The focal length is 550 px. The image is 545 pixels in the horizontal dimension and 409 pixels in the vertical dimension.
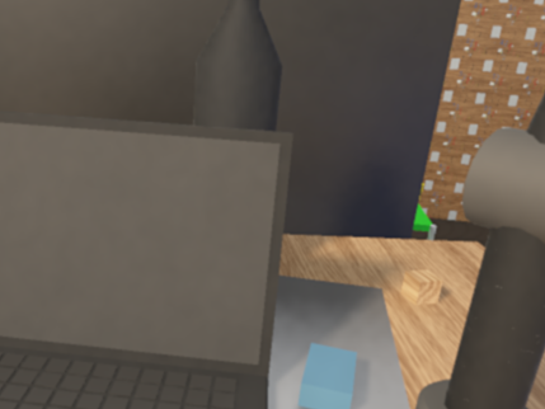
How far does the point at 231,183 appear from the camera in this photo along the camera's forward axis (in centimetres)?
41.8

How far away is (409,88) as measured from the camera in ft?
3.21

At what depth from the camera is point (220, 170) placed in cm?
41.7

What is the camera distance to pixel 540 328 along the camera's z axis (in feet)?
1.12

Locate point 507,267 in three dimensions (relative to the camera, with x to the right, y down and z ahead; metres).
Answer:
(0.134, 0.037, 0.335)

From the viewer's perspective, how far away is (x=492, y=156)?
33.2 centimetres

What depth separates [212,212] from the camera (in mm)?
419

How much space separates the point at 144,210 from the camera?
418 mm

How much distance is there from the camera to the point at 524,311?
33.6 centimetres

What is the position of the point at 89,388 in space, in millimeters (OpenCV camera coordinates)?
(-136, 137, 386)

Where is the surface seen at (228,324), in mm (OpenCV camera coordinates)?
(-36, 95, 426)

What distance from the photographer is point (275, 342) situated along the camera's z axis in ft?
1.64
